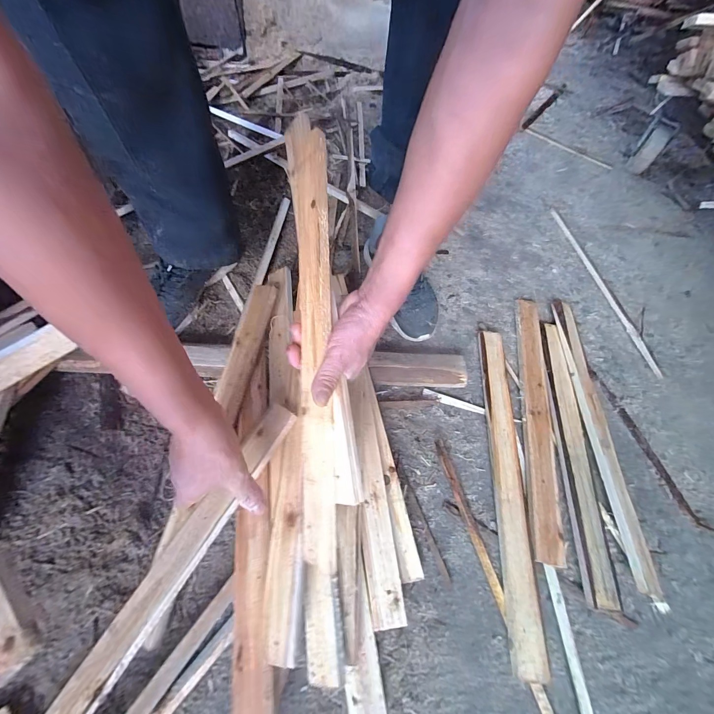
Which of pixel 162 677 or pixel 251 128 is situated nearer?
pixel 162 677

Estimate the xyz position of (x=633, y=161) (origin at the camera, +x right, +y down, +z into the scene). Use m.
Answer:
(0.813, -0.574, 0.913)

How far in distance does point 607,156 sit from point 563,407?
957mm

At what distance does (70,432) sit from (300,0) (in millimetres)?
1810

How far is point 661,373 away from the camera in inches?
24.51

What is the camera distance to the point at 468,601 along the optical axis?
412 millimetres

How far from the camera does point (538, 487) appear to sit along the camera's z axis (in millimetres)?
477

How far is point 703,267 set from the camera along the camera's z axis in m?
0.77

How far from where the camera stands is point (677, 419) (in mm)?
578

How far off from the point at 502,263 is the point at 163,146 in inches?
26.49

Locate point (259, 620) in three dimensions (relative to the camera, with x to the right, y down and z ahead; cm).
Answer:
(-11.0, 29.9, 35.2)

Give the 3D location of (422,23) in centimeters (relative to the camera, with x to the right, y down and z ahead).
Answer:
(7.2, -36.9, 34.5)

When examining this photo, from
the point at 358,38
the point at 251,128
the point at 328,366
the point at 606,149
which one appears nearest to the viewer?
the point at 328,366

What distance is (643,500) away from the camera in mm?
501

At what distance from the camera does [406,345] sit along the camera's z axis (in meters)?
0.63

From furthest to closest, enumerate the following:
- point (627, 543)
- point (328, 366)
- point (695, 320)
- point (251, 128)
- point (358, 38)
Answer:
point (358, 38) > point (251, 128) > point (695, 320) > point (627, 543) > point (328, 366)

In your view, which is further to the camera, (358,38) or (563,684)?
(358,38)

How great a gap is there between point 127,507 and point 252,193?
0.71m

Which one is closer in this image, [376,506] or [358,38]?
[376,506]

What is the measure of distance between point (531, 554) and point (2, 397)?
2.490 feet

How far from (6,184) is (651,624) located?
0.77 meters

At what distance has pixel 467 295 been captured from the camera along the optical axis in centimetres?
68.3

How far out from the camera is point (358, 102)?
101.1cm
